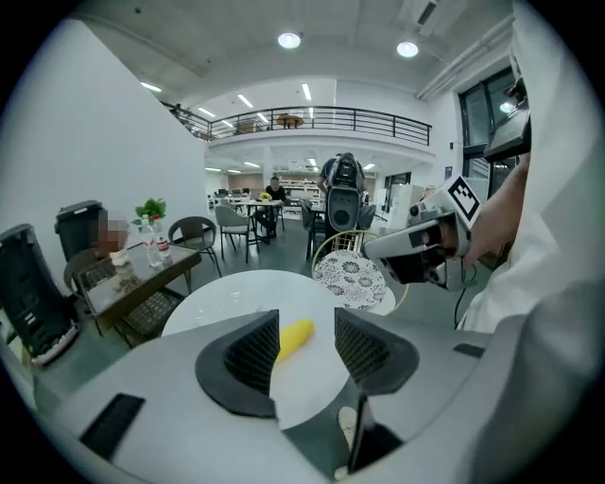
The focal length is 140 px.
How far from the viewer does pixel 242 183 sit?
19.640 feet

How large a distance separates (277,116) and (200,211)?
13.307 feet

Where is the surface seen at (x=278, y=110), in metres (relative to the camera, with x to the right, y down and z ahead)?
(-0.890, -4.416, 3.756)

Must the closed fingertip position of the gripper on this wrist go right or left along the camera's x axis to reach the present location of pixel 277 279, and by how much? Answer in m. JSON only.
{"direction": "left", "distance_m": 0.110}

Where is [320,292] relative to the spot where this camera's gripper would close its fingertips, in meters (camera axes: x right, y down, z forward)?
(0.045, 0.118, 0.345)

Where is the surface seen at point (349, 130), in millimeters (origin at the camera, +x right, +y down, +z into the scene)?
(1306, -3250, 3486)

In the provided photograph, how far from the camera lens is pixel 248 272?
0.54m

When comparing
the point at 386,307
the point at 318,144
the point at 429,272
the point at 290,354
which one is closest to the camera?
the point at 429,272

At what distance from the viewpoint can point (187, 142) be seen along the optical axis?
6.860 ft

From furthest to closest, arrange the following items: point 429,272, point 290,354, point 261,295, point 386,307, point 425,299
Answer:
point 425,299 > point 386,307 > point 261,295 > point 290,354 > point 429,272

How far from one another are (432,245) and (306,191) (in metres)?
4.88

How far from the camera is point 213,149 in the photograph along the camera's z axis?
4.29 meters

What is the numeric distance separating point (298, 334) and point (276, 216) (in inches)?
118.06

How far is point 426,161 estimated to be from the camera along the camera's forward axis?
11.181ft

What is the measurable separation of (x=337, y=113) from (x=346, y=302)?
5338mm

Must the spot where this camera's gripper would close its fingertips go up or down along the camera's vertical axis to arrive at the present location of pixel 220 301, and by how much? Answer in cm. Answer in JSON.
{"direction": "down", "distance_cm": 13.0}

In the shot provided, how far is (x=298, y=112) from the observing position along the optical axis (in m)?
3.87

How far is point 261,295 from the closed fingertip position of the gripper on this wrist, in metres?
0.37

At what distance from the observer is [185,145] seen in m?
2.07

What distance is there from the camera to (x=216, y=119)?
4.04m

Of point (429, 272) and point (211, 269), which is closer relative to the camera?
point (429, 272)

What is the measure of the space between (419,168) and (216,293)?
655.3cm

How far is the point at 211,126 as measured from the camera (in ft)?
13.32

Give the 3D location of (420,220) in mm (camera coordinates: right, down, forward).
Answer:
(186, -33, 192)

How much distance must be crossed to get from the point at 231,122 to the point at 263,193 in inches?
176.61

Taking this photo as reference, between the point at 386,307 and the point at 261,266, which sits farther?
the point at 261,266

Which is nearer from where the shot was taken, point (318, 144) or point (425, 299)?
point (425, 299)
